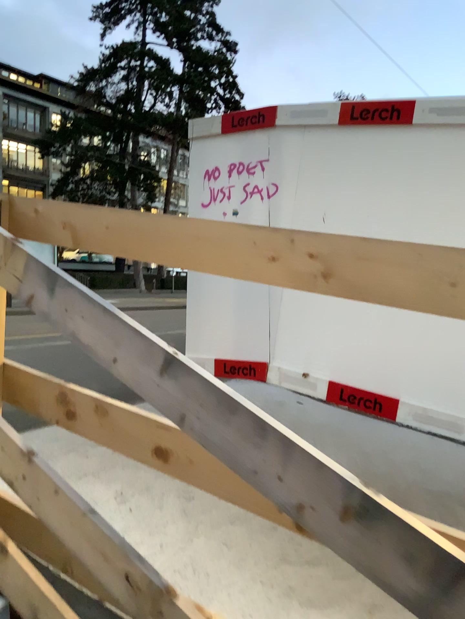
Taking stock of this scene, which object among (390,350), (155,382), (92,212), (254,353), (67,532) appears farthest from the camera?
(254,353)

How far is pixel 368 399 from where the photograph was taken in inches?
139

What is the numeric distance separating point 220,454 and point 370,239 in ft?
1.66

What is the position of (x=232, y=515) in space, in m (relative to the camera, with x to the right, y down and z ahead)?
(0.00, 0.81, 1.95)

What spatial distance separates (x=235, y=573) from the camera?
1668 mm

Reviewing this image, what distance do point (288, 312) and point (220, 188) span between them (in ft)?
3.79

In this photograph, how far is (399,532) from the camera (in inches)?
32.4

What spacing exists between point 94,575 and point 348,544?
65 cm

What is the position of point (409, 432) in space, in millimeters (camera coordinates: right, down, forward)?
(1155, 847, 3344)

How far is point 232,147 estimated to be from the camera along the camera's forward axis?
4070mm

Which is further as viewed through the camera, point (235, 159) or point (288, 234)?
point (235, 159)

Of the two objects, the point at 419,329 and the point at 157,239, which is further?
the point at 419,329

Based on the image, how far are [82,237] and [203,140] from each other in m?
3.02

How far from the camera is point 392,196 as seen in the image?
11.3 feet

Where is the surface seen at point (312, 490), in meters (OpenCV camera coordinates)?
(0.14, 0.33, 0.89)

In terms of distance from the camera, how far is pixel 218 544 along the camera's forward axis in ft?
5.87

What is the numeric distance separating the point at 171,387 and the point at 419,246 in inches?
21.5

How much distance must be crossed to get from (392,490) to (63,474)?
4.70ft

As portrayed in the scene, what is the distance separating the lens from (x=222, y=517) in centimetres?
193

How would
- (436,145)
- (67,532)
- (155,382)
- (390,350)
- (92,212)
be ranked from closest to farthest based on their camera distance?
(155,382) < (67,532) < (92,212) < (436,145) < (390,350)

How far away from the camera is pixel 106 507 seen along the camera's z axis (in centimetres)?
188

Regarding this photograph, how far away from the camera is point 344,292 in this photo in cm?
105
